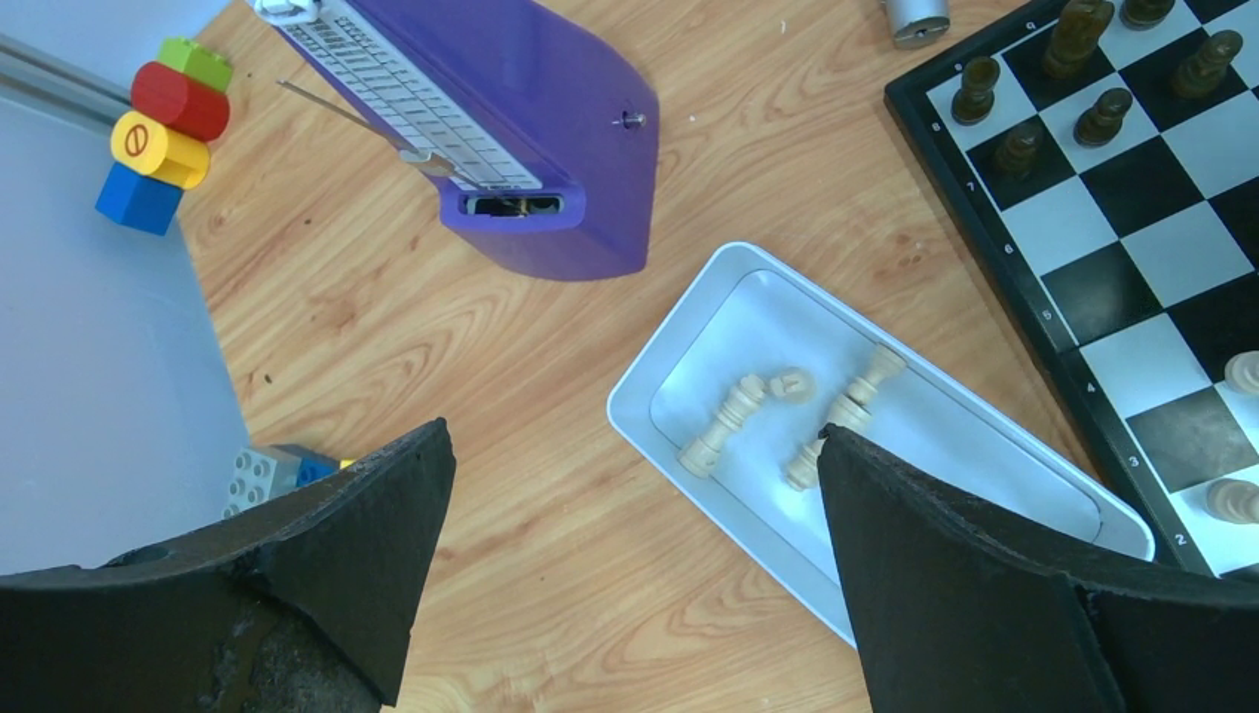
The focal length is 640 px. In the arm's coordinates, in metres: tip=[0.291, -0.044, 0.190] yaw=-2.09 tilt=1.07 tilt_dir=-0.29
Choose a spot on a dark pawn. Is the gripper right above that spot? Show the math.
Dark pawn: at (1099, 125)
Spot straight below the gripper: (774, 444)
Offset right in the image ≈ 0.136 m
Offset up in the image ≈ 0.125 m
Image right, in the arm's axes = (cos(yaw), sin(yaw)) = (cos(-2.09), sin(-2.09)) = (-0.496, -0.868)
Image up, in the arm's axes = (-sin(yaw), cos(yaw)) = (0.868, -0.496)
Move = offset right × image right + offset up × image up = 0.136 × (-0.496, -0.868) + 0.125 × (0.868, -0.496) = (0.041, -0.180) m
Goal = tip + move = (0.291, -0.044) + (0.041, -0.180) = (0.332, -0.224) m
Distance to move = √(0.041² + (-0.180)²) = 0.185 m
Lined up (within 0.02 m)? 0.185 ≥ 0.02, so no
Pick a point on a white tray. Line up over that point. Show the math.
White tray: at (753, 323)
Spot straight below the gripper: (774, 444)
Offset right in the image ≈ -0.009 m
Offset up in the image ≈ 0.060 m
Image right, in the arm's axes = (cos(yaw), sin(yaw)) = (cos(-2.09), sin(-2.09)) = (-0.496, -0.868)
Image up, in the arm's axes = (-sin(yaw), cos(yaw)) = (0.868, -0.496)
Move = offset right × image right + offset up × image up = -0.009 × (-0.496, -0.868) + 0.060 × (0.868, -0.496) = (0.057, -0.022) m
Goal = tip + move = (0.291, -0.044) + (0.057, -0.022) = (0.348, -0.066) m
Distance to move = √(0.057² + (-0.022)²) = 0.061 m
Lined up before the move (within 0.02 m)? 0.061 ≥ 0.02, so no
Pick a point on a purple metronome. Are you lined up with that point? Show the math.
Purple metronome: at (509, 104)
Spot straight below the gripper: (774, 444)
Offset right in the image ≈ -0.074 m
Offset up in the image ≈ 0.125 m
Image right, in the arm's axes = (cos(yaw), sin(yaw)) = (cos(-2.09), sin(-2.09)) = (-0.496, -0.868)
Image up, in the arm's axes = (-sin(yaw), cos(yaw)) = (0.868, -0.496)
Move = offset right × image right + offset up × image up = -0.074 × (-0.496, -0.868) + 0.125 × (0.868, -0.496) = (0.145, 0.002) m
Goal = tip + move = (0.291, -0.044) + (0.145, 0.002) = (0.436, -0.042) m
Distance to move = √(0.145² + 0.002²) = 0.145 m
Lined up (within 0.02 m)? 0.145 ≥ 0.02, so no
